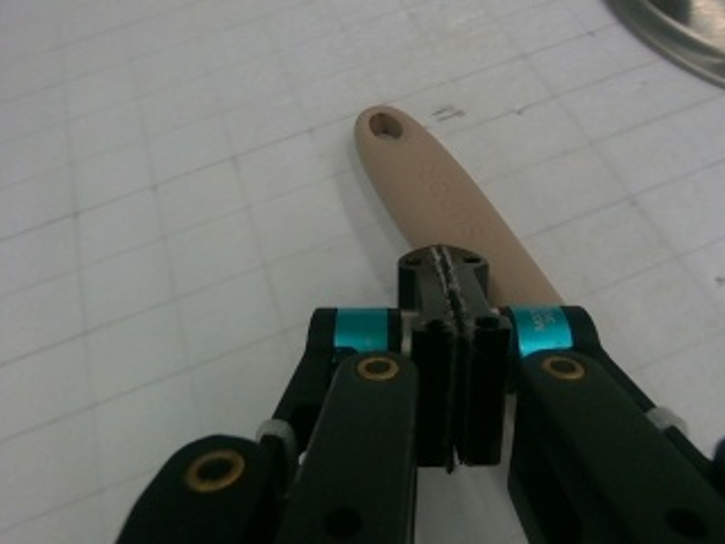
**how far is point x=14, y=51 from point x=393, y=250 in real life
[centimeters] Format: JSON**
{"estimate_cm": 16.6}

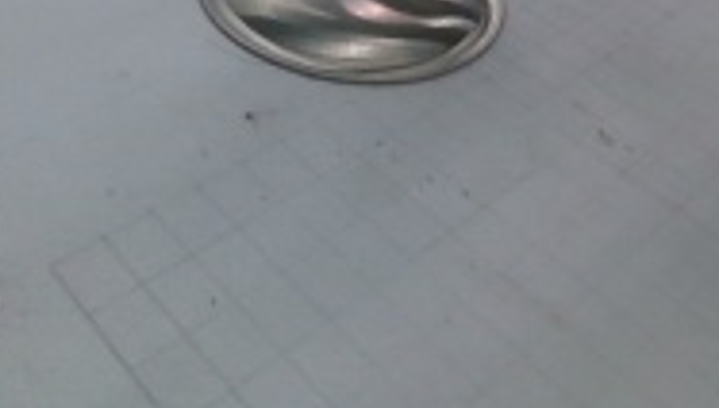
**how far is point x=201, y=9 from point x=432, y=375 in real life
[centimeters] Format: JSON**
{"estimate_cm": 20.3}

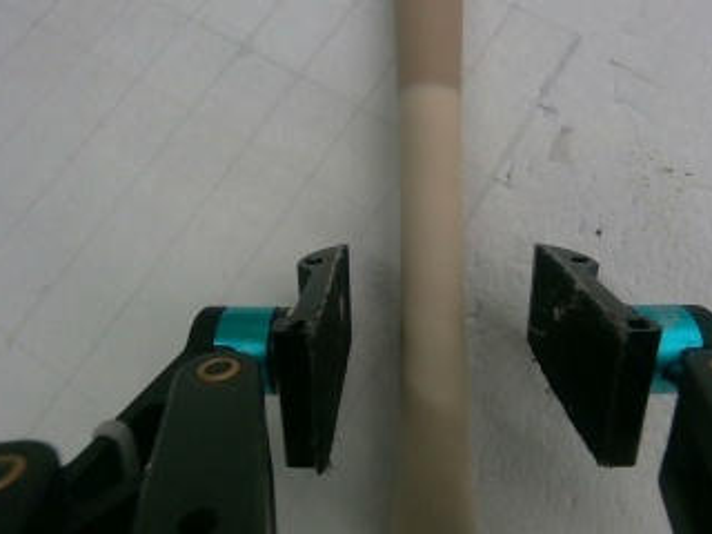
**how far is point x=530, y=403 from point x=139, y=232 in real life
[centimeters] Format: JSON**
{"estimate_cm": 10.2}

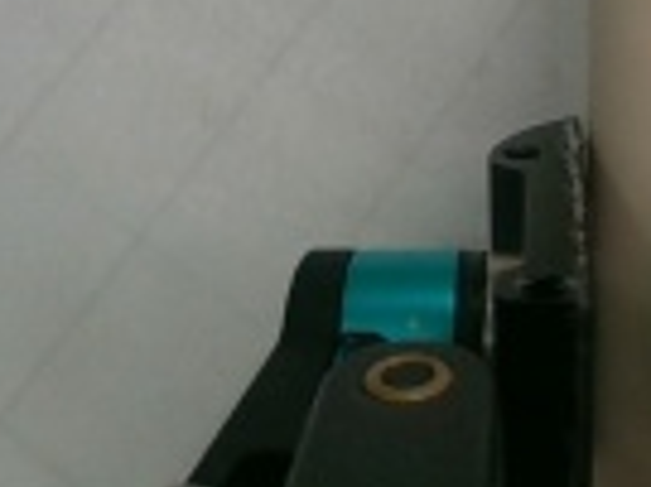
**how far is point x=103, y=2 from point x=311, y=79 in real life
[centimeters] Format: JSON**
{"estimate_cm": 2.7}

